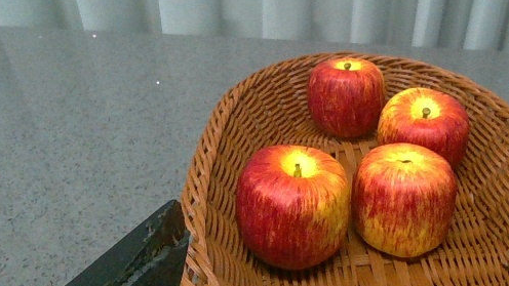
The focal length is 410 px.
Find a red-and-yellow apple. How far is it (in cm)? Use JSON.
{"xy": [346, 89], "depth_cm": 34.0}
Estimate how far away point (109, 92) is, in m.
0.479
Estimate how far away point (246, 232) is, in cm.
23.3
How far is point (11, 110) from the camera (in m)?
0.439
